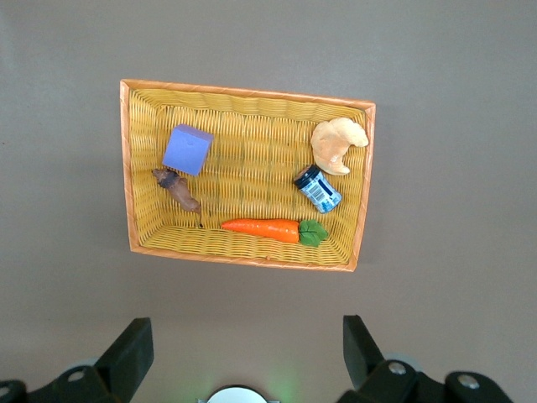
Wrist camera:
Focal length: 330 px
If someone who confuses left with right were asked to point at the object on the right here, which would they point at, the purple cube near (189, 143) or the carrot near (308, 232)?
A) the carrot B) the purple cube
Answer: B
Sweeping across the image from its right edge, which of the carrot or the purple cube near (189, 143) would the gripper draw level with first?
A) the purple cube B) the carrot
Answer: B
